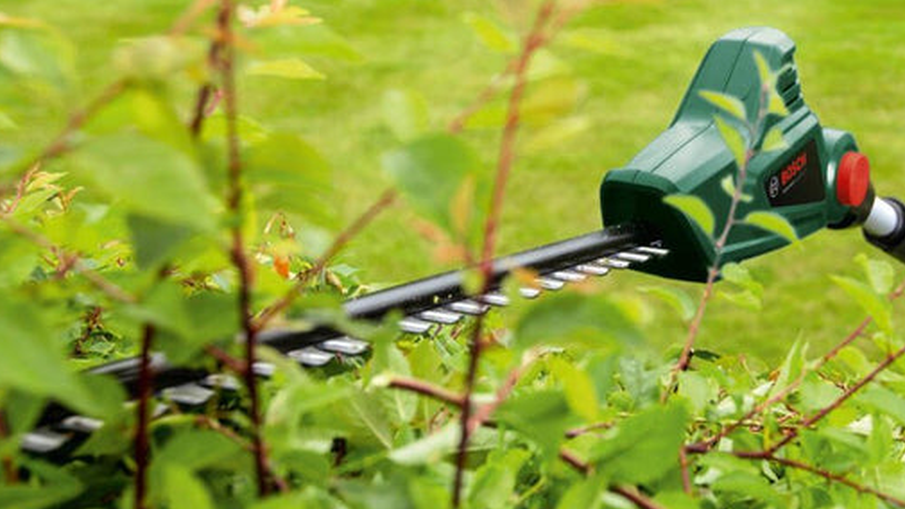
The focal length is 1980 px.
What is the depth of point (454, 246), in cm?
122.5
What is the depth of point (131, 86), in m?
1.206
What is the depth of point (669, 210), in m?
1.697
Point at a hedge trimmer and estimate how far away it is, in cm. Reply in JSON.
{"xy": [647, 230], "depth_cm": 172.3}
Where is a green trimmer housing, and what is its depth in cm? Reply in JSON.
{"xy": [719, 169], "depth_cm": 170.9}
